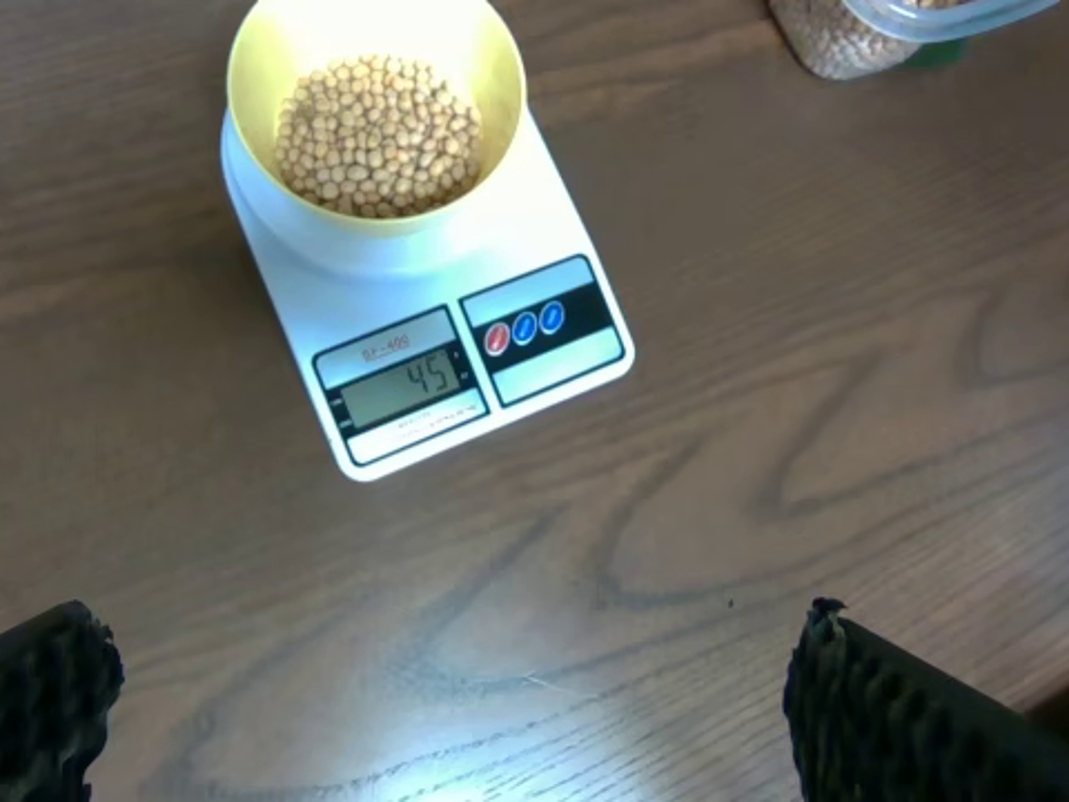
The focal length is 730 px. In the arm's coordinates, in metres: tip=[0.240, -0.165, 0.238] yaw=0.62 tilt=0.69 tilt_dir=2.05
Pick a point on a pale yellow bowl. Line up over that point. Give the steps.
Pale yellow bowl: at (433, 36)
Going straight down, the gripper lands at: (395, 591)
Offset right in the image ~ 0.006 m
Offset up in the image ~ 0.241 m
Image right, in the arm's axes = (cos(yaw), sin(yaw)) = (cos(0.62), sin(0.62)) = (0.814, 0.581)
Image up, in the arm's axes = (-sin(yaw), cos(yaw)) = (-0.581, 0.814)
Move = offset right * image right + offset up * image up = 0.006 * (0.814, 0.581) + 0.241 * (-0.581, 0.814) = (-0.135, 0.200) m
Target = tip + move = (0.240, -0.165) + (-0.135, 0.200) = (0.105, 0.035) m
Distance to move = sqrt((-0.135)**2 + 0.200**2) = 0.241 m
Lined up before the move (within 0.02 m)? 0.241 >= 0.02, so no
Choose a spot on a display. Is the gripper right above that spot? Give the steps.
Display: at (422, 379)
Going straight down, the gripper lands at: (395, 591)
Offset right in the image ~ 0.009 m
Offset up in the image ~ 0.095 m
Image right, in the arm's axes = (cos(yaw), sin(yaw)) = (cos(0.62), sin(0.62)) = (0.814, 0.581)
Image up, in the arm's axes = (-sin(yaw), cos(yaw)) = (-0.581, 0.814)
Move = offset right * image right + offset up * image up = 0.009 * (0.814, 0.581) + 0.095 * (-0.581, 0.814) = (-0.048, 0.083) m
Target = tip + move = (0.240, -0.165) + (-0.048, 0.083) = (0.192, -0.082) m
Distance to move = sqrt((-0.048)**2 + 0.083**2) = 0.096 m
Lined up (within 0.02 m)? 0.096 >= 0.02, so no
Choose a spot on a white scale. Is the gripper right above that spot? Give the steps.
White scale: at (450, 321)
Going straight down, the gripper lands at: (395, 591)
Offset right in the image ~ 0.021 m
Offset up in the image ~ 0.122 m
Image right, in the arm's axes = (cos(yaw), sin(yaw)) = (cos(0.62), sin(0.62)) = (0.814, 0.581)
Image up, in the arm's axes = (-sin(yaw), cos(yaw)) = (-0.581, 0.814)
Move = offset right * image right + offset up * image up = 0.021 * (0.814, 0.581) + 0.122 * (-0.581, 0.814) = (-0.054, 0.112) m
Target = tip + move = (0.240, -0.165) + (-0.054, 0.112) = (0.186, -0.053) m
Distance to move = sqrt((-0.054)**2 + 0.112**2) = 0.124 m
Lined up (within 0.02 m)? 0.124 >= 0.02, so no
